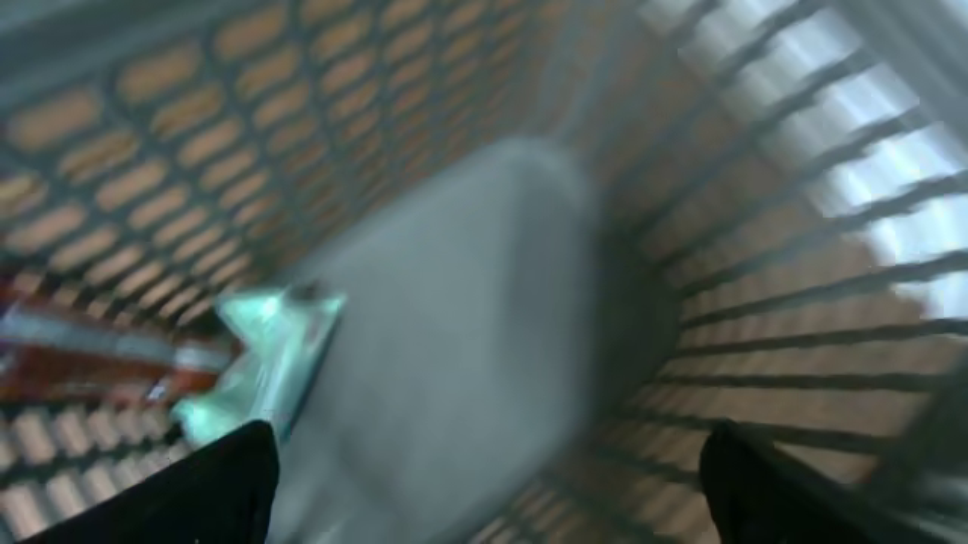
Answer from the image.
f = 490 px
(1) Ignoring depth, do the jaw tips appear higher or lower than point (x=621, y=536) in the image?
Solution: In the image, the jaw tips appear higher than point (x=621, y=536).
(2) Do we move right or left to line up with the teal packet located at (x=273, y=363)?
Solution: I'd say left.
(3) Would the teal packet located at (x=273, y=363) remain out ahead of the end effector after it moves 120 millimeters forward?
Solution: Yes
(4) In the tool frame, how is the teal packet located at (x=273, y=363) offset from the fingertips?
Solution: Move 136 millimeters to the left, 117 millimeters down and 183 millimeters forward.
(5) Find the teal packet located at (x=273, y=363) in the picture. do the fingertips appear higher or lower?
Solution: The fingertips are lower in the picture.
